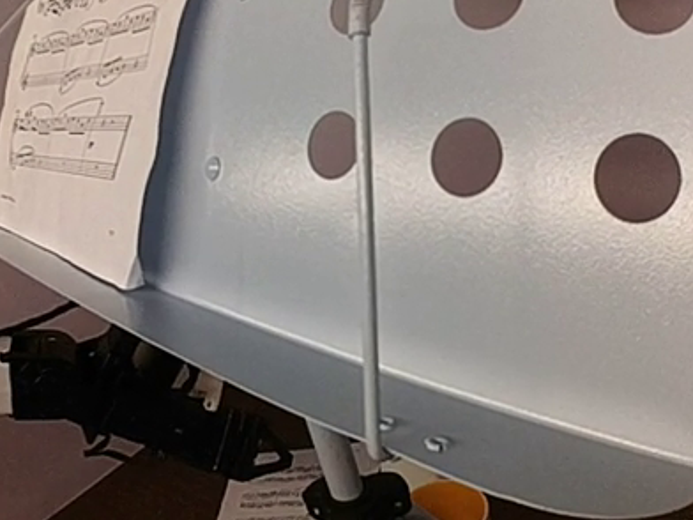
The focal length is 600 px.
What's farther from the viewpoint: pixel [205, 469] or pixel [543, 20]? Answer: Pixel [205, 469].
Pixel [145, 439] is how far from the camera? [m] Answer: 0.499 m.
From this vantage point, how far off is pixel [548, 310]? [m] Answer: 0.130 m.
